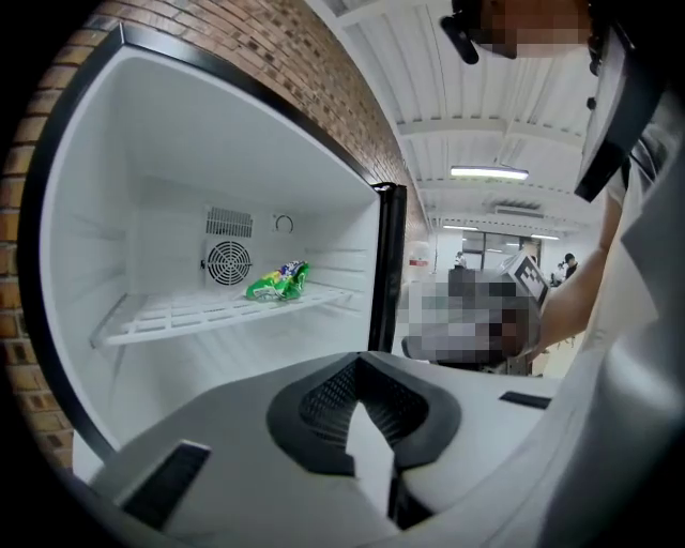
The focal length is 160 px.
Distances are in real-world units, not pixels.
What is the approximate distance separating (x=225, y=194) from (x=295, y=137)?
0.190 m

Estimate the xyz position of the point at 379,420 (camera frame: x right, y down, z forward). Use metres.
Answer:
(0.017, 0.092, 0.077)

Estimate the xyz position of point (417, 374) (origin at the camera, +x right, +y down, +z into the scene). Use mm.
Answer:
(32, 52, 69)

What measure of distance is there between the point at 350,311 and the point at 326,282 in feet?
0.278

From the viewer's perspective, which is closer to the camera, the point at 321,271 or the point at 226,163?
the point at 226,163

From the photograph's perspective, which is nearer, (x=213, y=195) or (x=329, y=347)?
(x=213, y=195)

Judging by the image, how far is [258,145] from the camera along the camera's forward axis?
0.132 m

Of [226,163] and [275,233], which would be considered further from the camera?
[275,233]

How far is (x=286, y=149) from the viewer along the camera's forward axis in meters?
0.146

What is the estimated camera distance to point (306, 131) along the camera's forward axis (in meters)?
0.126

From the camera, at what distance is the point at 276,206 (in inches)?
12.30

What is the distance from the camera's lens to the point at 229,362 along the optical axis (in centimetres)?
26.3

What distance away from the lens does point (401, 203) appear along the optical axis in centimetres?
27.8

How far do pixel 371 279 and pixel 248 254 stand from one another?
0.807 feet

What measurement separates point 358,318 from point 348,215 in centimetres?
20.8

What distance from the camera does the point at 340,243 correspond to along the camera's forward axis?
1.087 feet

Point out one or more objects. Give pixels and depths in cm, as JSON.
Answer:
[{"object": "green snack packet", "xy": [276, 282], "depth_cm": 19.2}]

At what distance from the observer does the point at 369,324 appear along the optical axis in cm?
30.7
